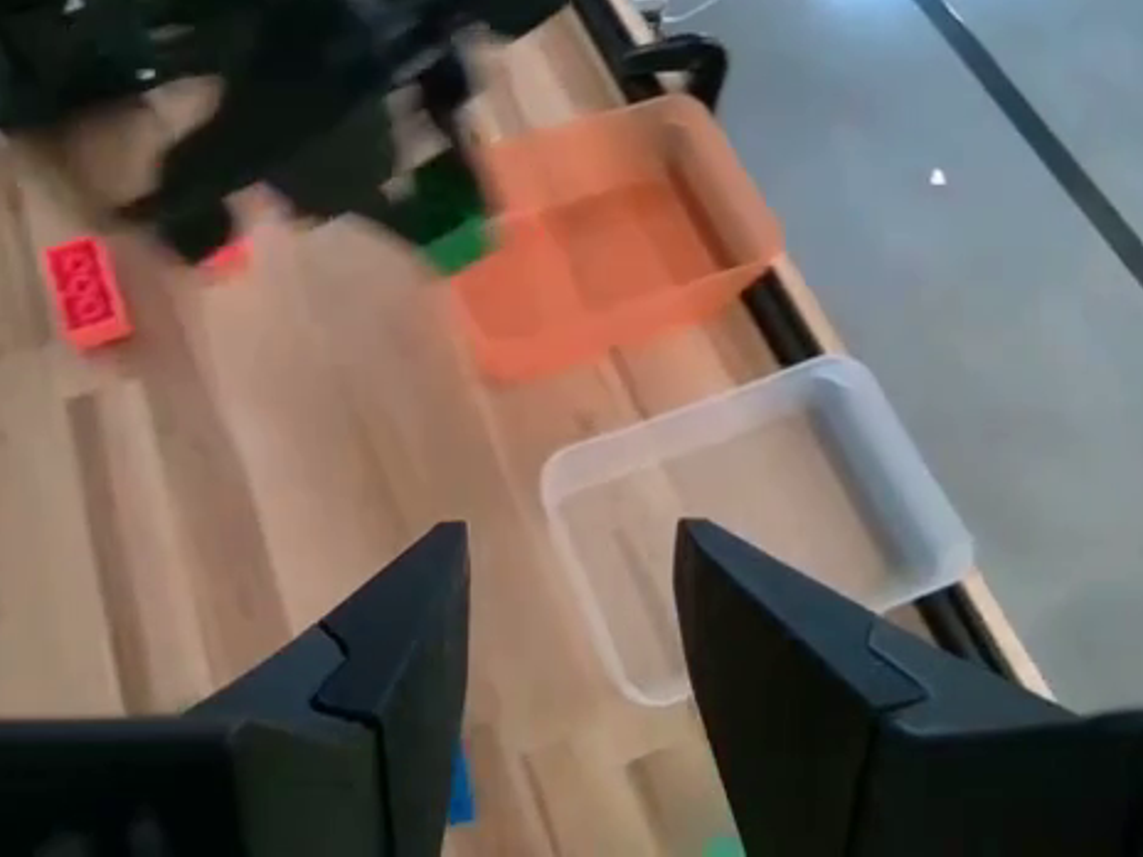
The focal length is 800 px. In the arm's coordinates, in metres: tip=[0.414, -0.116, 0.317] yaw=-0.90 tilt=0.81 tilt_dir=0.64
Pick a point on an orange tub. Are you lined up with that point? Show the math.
Orange tub: pixel (619, 237)
Spot straight below the gripper: (505, 731)
Offset right in the picture ≈ 0.071 m
Offset up in the picture ≈ 0.300 m
Picture right, in the arm's axes = (cos(yaw), sin(yaw)) = (cos(-0.90), sin(-0.90)) = (0.622, -0.783)
Picture up, in the arm's axes = (-sin(yaw), cos(yaw)) = (0.783, 0.622)
Move = offset right × picture right + offset up × picture up = 0.071 × (0.622, -0.783) + 0.300 × (0.783, 0.622) = (0.279, 0.131) m
Goal = tip + move = (0.414, -0.116) + (0.279, 0.131) = (0.693, 0.015) m
Length of the move = √(0.279² + 0.131²) = 0.308 m
Lined up (within 0.02 m)? 0.308 ≥ 0.02, so no
